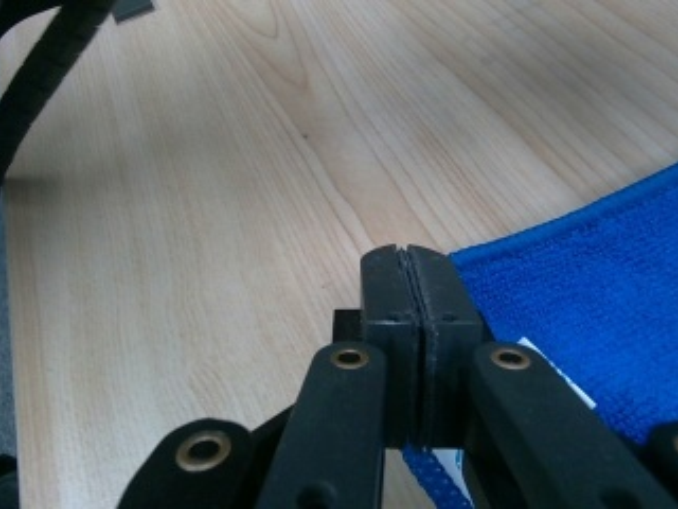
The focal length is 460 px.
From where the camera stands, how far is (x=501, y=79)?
0.180 metres

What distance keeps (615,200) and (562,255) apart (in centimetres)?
2.8

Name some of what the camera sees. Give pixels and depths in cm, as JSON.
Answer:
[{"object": "blue cloth", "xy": [676, 287], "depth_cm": 12.7}]

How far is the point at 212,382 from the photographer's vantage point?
0.446 ft

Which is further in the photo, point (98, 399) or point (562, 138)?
point (562, 138)

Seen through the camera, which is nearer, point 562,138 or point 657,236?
point 657,236

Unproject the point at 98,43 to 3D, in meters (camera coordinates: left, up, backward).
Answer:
(0.120, 0.106, -0.235)

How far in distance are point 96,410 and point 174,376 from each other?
2.4 cm

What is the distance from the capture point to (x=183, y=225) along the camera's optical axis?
0.549ft

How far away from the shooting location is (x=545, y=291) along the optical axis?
0.133m

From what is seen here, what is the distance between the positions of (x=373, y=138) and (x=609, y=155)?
0.272ft

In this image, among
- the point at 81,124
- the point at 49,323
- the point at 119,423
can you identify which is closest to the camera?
the point at 119,423

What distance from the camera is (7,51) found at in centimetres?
24.2

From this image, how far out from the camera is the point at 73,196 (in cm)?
18.4

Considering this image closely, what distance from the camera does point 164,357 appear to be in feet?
0.467

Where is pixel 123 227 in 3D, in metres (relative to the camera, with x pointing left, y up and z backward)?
(0.078, 0.010, -0.171)

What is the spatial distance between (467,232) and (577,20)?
0.119 meters

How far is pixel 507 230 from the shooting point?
0.477ft
